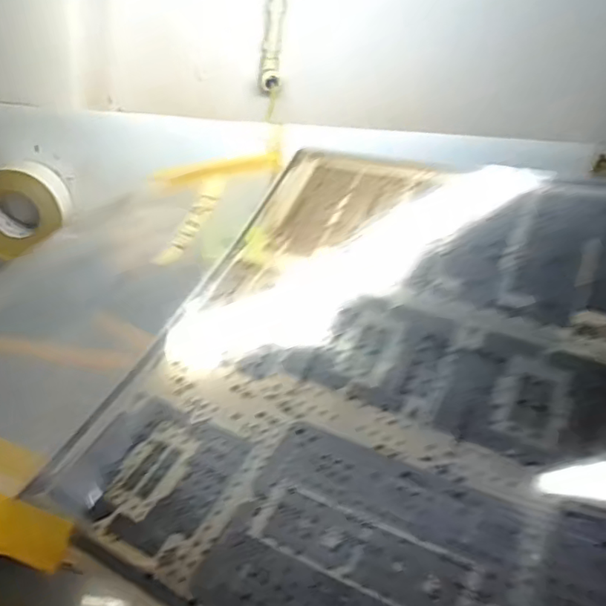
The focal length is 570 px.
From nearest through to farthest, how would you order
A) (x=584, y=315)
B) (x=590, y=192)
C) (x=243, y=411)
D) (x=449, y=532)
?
1. (x=449, y=532)
2. (x=243, y=411)
3. (x=584, y=315)
4. (x=590, y=192)

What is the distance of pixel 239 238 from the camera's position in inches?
20.44

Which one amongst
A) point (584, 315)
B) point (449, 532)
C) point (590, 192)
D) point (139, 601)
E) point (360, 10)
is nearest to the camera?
point (139, 601)

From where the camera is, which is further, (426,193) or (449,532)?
(426,193)

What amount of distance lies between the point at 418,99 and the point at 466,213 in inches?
20.84

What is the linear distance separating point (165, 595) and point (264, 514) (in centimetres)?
6.9

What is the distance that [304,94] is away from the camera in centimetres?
104.9

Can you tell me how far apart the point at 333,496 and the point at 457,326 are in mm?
169

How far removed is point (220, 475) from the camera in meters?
0.354

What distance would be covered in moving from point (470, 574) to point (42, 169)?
31.32 inches

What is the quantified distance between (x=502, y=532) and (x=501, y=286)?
0.639 ft

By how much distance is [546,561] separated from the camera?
0.315m

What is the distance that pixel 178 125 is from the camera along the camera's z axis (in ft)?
2.814

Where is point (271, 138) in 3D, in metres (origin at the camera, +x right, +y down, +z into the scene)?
(-0.056, -0.256, 0.869)

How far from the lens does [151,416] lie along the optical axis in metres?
0.390

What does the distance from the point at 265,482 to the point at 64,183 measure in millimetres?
682

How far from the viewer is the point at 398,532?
328 millimetres

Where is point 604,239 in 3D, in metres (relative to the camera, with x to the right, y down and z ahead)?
(0.215, -0.050, 0.471)

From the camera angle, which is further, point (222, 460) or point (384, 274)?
point (384, 274)

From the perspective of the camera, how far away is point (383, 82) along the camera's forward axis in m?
0.976

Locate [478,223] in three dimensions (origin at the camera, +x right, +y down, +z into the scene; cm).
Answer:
(13.7, -6.8, 50.1)

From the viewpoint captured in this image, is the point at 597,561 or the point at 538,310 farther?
the point at 538,310

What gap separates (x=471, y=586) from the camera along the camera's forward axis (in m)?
0.304
